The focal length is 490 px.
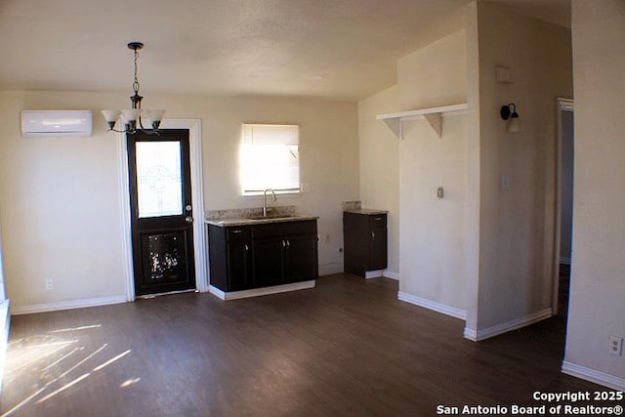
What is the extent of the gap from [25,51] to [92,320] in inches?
102

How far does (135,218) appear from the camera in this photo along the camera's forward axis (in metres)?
5.62

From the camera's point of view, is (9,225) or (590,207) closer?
(590,207)

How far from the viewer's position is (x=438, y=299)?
486cm

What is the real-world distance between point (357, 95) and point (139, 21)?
352 centimetres

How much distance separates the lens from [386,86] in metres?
6.07

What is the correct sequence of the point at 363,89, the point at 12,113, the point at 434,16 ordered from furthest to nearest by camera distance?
1. the point at 363,89
2. the point at 12,113
3. the point at 434,16

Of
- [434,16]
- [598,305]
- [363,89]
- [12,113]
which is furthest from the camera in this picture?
[363,89]

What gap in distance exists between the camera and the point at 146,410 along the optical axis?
2.99 m

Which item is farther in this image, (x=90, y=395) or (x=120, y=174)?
(x=120, y=174)

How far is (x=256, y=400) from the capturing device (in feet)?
10.1

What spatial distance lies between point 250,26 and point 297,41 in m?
0.58

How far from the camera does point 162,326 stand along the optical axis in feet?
15.3

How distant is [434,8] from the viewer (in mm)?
3729

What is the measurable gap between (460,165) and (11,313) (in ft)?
15.7

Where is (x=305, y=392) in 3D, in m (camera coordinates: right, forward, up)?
(-0.05, 3.18, -1.19)

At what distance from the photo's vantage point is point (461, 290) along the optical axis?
4.61 metres

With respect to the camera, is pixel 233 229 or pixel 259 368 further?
pixel 233 229

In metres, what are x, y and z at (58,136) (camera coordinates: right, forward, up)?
(-2.68, 5.16, 0.76)

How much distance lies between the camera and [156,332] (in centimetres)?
449

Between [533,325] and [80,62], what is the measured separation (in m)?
4.57

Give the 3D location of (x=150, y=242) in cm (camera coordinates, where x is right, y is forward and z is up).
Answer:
(-188, 572, -40)

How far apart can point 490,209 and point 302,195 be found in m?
3.04
